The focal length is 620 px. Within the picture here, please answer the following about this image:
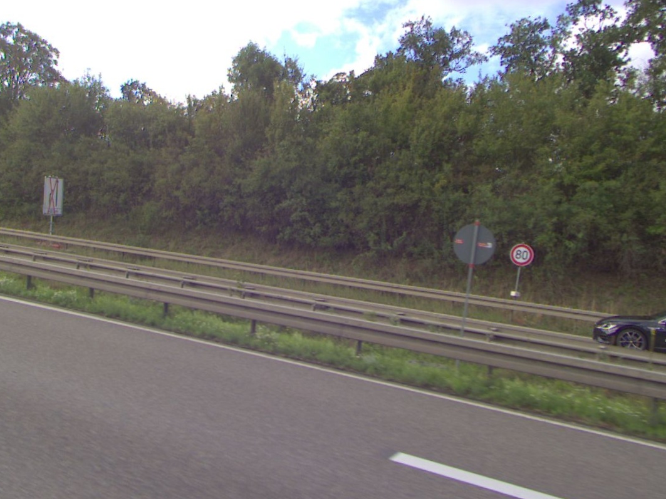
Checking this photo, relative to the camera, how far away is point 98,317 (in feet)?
36.6

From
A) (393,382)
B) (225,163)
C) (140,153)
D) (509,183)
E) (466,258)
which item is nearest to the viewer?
(393,382)

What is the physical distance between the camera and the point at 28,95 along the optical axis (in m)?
40.6

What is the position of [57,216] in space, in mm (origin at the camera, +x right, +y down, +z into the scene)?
(-16297, -1859, 34833)

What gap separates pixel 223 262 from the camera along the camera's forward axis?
1056 inches

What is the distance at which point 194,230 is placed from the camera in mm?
31781

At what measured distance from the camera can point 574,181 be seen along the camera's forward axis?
2625 centimetres

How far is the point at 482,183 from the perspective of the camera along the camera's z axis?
27.9 metres

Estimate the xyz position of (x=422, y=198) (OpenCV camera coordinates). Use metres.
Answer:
(3.71, -2.10, 27.20)

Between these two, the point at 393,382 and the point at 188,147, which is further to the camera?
the point at 188,147

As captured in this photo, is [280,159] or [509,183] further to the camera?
[280,159]

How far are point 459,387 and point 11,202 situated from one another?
36.3 metres

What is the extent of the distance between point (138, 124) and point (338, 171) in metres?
15.6

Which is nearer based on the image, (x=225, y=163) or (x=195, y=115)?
(x=225, y=163)

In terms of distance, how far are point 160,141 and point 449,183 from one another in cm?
1914

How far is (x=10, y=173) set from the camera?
36.3m

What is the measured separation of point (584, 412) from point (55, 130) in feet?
130

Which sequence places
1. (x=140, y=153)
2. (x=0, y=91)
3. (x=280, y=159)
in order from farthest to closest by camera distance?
(x=0, y=91)
(x=140, y=153)
(x=280, y=159)

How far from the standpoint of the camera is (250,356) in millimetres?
9439

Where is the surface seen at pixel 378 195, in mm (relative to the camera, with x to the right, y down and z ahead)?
(1976, -2368, 28961)

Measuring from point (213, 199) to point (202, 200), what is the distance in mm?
1309

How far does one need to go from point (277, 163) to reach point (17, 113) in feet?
82.3

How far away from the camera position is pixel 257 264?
2611cm
